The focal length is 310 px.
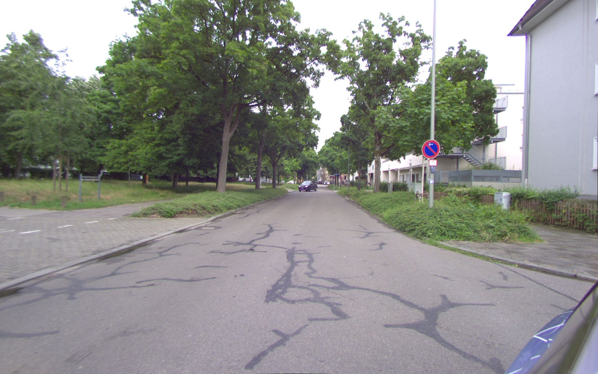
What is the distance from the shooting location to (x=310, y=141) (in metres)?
37.6

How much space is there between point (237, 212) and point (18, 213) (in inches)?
321

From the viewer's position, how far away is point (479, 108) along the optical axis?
21.4m

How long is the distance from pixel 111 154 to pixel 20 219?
14.0m

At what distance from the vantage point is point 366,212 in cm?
1577

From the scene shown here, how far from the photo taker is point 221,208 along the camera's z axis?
1414 centimetres

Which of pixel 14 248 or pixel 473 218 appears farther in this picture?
pixel 473 218

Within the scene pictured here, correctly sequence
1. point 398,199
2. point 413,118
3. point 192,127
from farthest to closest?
point 192,127 → point 398,199 → point 413,118

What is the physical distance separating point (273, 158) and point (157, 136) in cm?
1736

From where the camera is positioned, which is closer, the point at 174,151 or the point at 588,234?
the point at 588,234

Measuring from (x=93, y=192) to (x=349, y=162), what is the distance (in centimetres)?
2676

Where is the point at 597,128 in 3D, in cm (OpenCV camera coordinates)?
(1280, -222, 1307)

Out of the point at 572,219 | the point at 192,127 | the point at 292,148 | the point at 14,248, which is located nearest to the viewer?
the point at 14,248

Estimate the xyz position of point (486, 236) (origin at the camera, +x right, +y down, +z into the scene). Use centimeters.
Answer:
(503, 133, 810)

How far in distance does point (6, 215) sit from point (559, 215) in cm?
1845

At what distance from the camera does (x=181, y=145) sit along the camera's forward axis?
915 inches

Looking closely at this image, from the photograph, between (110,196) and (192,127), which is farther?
(192,127)

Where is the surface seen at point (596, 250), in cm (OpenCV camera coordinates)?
(675, 144, 691)

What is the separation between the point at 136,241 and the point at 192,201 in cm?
572

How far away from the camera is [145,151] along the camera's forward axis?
22346 millimetres

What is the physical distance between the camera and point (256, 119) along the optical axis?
20.7 m

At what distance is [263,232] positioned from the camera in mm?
9017

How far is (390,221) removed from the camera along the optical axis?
12.0 metres
